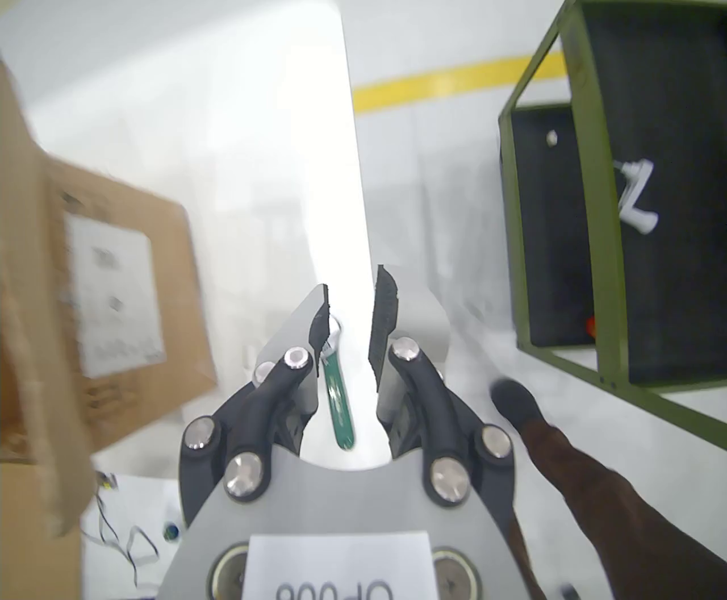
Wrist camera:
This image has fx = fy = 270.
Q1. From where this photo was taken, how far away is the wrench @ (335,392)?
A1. 302 mm

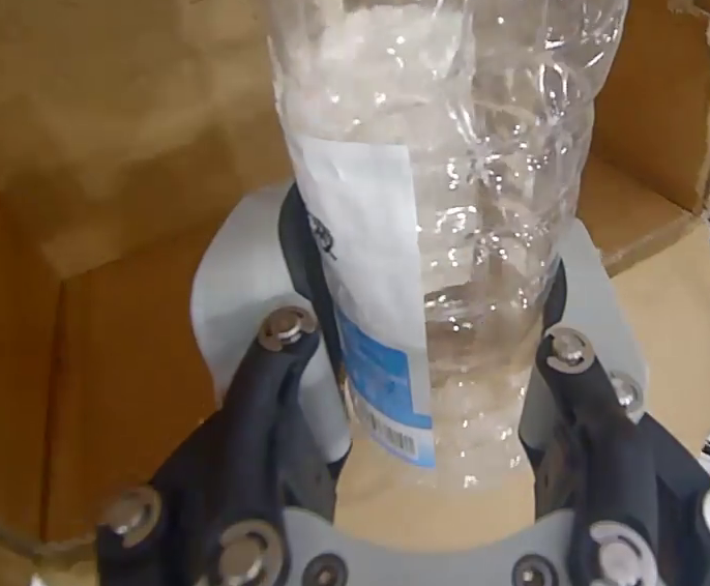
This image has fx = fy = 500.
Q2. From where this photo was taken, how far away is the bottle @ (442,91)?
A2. 69 mm

